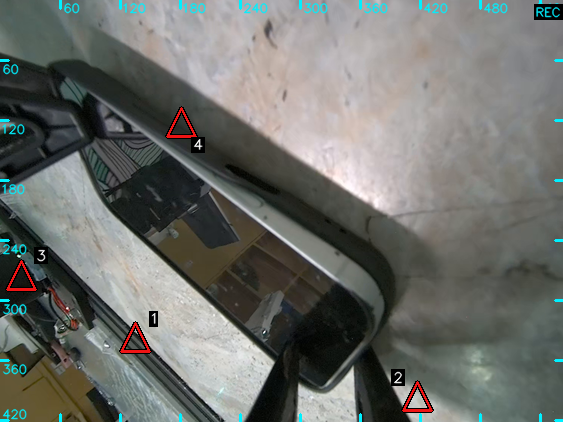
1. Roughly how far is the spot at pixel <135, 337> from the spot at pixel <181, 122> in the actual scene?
257 mm.
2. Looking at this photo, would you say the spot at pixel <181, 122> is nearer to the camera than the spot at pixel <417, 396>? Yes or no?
No.
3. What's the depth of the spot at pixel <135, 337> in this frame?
285 mm.
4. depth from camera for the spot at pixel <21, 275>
355 mm.
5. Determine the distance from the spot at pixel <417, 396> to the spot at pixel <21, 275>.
437 mm.
